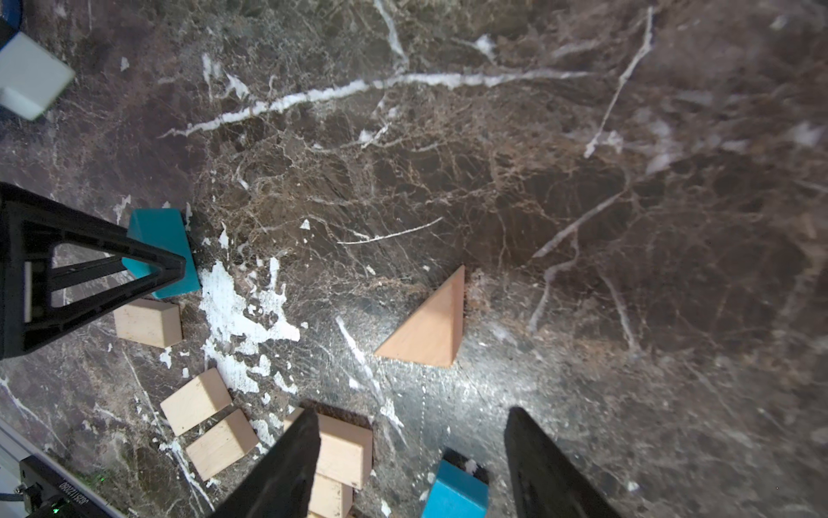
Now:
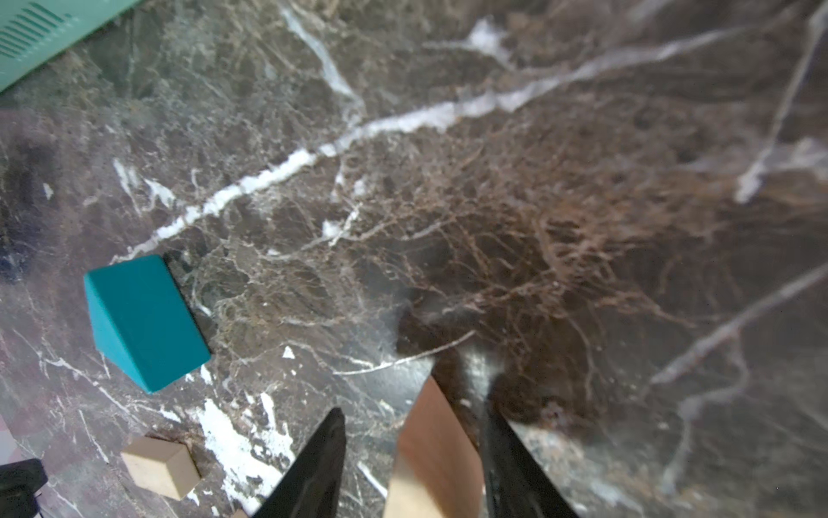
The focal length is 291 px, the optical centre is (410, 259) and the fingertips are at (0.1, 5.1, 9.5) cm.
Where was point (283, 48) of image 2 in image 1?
[367, 16]
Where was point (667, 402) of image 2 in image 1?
[539, 270]
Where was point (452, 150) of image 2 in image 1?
[453, 101]
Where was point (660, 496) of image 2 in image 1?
[527, 333]
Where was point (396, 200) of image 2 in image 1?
[414, 125]
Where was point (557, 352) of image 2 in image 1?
[487, 234]
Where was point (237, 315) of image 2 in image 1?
[271, 191]
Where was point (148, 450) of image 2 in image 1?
[144, 303]
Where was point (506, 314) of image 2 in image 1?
[463, 207]
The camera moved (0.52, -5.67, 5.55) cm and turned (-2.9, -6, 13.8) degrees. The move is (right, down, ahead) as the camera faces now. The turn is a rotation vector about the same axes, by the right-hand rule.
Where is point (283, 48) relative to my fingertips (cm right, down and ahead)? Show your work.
In image 1: (367, 16)
Lens distortion: small, but non-square pixels can throw off triangulation
Depth ≈ 9.6 cm
Right of the camera ≈ -4.2 cm
Down from the camera ≈ -6.5 cm
From the fingertips = (right, down, depth) - fingertips = (-4.2, -6.5, 9.6) - (0.1, 5.1, 9.5) = (-4.3, -11.6, 0.1) cm
Would closing now pinch that exact spot? no
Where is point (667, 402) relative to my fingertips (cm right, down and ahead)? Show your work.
In image 1: (539, 270)
Lens distortion: small
Without the rotation = (539, 270) rotated by (2.9, 6, -13.8) degrees = (574, 219)
Parallax in y = 219 - 402 = -183 px
Pixels from centre = 219 - 259 = -40 px
Depth = (focal length × move down - pixels from centre × move ahead) / parallax = (291 × (-5.67) - (-40) × 5.55) / (-183) = (-1649.97 - (-222)) / (-183) = -1427.97 / (-183) = 7.8 cm
Right of the camera ≈ 6.9 cm
Down from the camera ≈ 3.6 cm
From the fingertips = (right, down, depth) - fingertips = (6.9, 3.6, 7.8) - (0.1, 5.1, 9.5) = (6.8, -1.5, -1.7) cm
Would closing now pinch that exact spot? no
